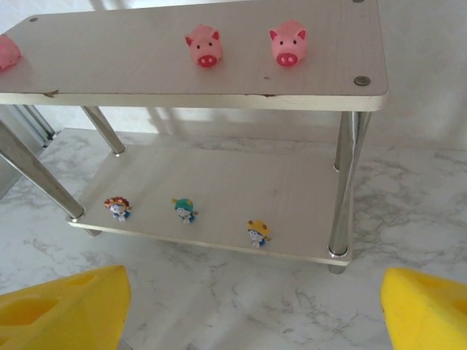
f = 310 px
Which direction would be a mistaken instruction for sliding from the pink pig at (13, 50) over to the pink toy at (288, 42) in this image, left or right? left
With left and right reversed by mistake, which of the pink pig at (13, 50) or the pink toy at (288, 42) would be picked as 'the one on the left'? the pink toy
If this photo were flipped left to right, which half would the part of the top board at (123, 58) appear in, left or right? right
